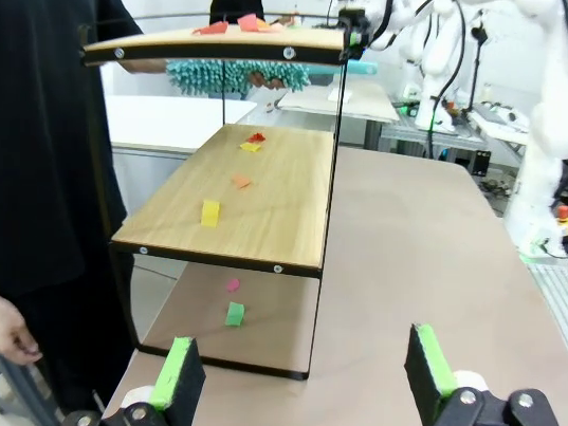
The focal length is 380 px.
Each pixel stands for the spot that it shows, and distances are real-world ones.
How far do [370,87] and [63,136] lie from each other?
212.2 cm

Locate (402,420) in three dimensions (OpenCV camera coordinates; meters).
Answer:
(0.128, 0.220, 0.354)

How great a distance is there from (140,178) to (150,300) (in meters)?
0.74

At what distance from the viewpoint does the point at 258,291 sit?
0.53 meters

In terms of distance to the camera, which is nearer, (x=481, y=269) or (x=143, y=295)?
(x=481, y=269)

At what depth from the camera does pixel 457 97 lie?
2.44 m

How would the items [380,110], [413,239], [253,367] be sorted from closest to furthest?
[253,367] < [413,239] < [380,110]

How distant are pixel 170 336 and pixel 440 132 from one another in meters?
1.76

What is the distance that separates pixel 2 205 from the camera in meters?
0.42

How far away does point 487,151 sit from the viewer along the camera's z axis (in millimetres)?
1826

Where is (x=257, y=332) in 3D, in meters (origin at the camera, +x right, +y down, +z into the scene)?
(-0.033, 0.149, 0.462)

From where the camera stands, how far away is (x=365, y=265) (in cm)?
59.6

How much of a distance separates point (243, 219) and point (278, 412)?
0.21 meters

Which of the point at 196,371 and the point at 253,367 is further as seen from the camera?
the point at 253,367

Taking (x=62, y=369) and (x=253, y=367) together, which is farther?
(x=62, y=369)

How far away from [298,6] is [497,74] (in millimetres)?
1887

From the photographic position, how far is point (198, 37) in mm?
258

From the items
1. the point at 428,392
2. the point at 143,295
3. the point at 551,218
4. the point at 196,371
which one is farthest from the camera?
the point at 143,295

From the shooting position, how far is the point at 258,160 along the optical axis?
1.733 feet

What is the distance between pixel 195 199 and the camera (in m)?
0.42

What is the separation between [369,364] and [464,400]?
1.212ft

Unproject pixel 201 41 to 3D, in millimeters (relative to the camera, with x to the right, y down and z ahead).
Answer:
(-57, -120, 245)

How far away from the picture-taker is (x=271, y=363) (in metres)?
0.42
